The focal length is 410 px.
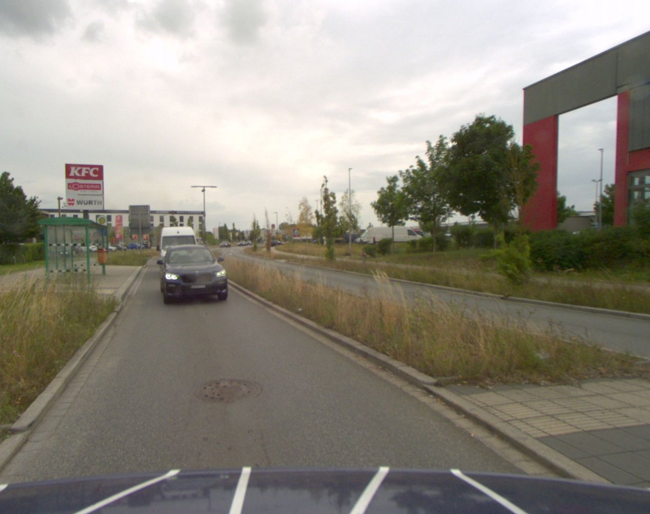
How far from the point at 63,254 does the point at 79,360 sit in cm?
1349

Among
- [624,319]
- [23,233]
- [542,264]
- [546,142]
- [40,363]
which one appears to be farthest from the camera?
[546,142]

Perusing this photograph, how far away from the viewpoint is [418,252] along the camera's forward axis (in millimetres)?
36270

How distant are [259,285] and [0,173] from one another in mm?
23427

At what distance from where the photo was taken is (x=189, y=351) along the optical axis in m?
6.50

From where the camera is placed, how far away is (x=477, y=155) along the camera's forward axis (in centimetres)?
2331

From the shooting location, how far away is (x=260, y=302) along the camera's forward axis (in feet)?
36.9

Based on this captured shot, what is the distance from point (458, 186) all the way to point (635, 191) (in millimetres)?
10317

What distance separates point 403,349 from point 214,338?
358cm

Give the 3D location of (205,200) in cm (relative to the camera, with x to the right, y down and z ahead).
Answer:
(-1209, -560, 3850)

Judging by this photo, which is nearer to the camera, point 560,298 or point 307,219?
point 560,298

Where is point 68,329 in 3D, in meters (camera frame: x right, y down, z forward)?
(-4.59, 1.28, 6.45)

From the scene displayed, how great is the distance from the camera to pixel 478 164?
23616 millimetres

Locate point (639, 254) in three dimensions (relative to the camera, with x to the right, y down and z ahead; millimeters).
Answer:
(11629, -45, 18337)

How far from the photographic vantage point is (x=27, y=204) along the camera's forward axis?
25008 mm

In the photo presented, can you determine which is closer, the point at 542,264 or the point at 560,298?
the point at 560,298

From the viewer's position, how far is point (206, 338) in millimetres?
7406

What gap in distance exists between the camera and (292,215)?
220 feet

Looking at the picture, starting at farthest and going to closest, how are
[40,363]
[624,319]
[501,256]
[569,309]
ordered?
[501,256] > [569,309] > [624,319] > [40,363]

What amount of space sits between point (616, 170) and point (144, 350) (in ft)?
92.9

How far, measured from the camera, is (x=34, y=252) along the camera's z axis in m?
29.5

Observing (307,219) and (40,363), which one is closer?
(40,363)

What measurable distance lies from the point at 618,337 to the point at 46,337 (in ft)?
31.6
